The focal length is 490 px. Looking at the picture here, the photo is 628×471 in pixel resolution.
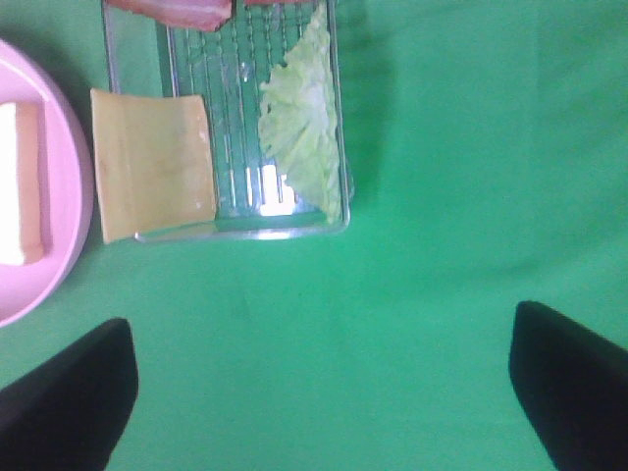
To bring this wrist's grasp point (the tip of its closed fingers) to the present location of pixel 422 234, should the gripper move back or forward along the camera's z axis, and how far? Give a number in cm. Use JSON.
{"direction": "forward", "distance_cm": 18.4}

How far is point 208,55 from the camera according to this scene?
31.9 cm

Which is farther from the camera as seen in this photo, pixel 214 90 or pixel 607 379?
pixel 214 90

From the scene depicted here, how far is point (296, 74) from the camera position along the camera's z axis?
30.4 centimetres

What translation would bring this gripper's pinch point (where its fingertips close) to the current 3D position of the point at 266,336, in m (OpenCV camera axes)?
(-0.032, 0.049, 0.213)

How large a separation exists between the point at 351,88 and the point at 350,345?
165mm

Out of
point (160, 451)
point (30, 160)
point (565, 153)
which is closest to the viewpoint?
point (565, 153)

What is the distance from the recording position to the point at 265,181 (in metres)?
0.32

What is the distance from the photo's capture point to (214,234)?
0.32m

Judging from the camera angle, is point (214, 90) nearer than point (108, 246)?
Yes

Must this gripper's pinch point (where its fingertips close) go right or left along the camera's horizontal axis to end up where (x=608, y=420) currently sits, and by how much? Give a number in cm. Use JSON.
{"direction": "right", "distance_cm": 5.0}

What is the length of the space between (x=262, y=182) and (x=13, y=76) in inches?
7.33

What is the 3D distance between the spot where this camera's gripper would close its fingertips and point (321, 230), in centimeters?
18.1

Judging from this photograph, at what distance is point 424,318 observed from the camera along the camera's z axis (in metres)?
0.31

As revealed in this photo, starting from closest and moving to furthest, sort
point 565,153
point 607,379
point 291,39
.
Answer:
1. point 607,379
2. point 565,153
3. point 291,39

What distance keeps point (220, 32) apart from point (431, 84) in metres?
0.14

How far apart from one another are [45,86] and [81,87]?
0.03 meters

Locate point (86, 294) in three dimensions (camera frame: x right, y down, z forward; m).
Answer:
(-0.164, 0.056, 0.357)

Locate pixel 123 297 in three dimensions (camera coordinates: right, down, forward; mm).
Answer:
(-136, 57, 351)

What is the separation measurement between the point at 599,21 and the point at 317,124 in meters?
0.17

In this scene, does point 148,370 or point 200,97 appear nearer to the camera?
point 200,97

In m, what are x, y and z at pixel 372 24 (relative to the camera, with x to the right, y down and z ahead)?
(0.035, -0.117, 0.297)

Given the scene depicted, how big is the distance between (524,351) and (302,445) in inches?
10.36

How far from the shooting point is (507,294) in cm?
29.9

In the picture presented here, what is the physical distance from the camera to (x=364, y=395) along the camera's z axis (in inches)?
12.77

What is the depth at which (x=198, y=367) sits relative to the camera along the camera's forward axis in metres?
0.35

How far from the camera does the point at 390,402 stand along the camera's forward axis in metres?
0.32
